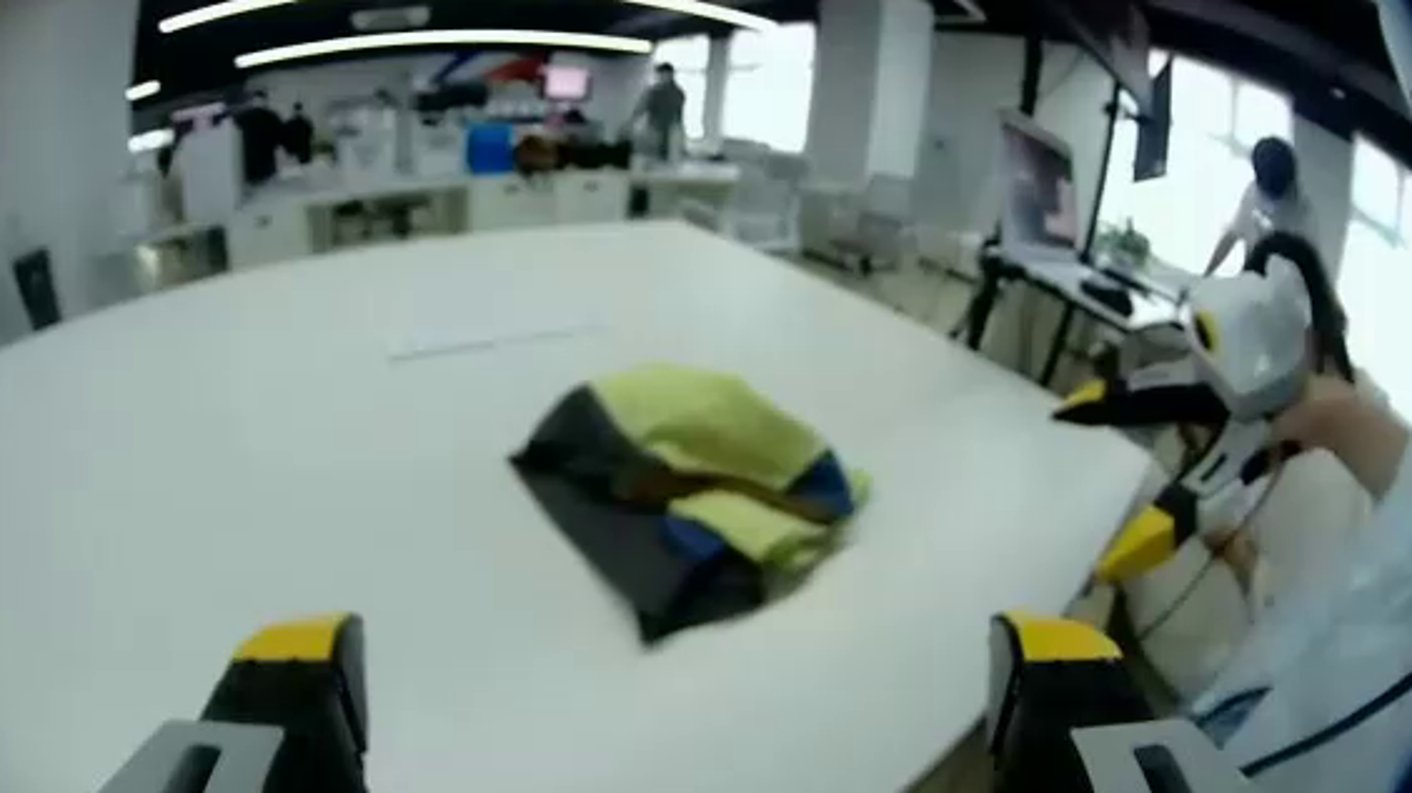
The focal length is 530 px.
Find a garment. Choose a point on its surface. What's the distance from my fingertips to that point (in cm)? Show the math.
Where the fingertips would meet: pixel (661, 601), depth ≈ 12.4 cm
Garment: pixel (694, 496), depth ≈ 35.2 cm
Forward = object depth - fingertip depth = 35.2 - 12.4 = 22.8 cm
Right of the fingertips ≈ 1.8 cm
Down from the fingertips ≈ 1.7 cm
Straight-line distance = √(forward² + right² + down²) = √(22.8² + 1.8² + 1.7²) = 22.9 cm
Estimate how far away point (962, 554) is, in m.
0.34
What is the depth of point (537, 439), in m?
0.39
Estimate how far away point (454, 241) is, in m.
1.02
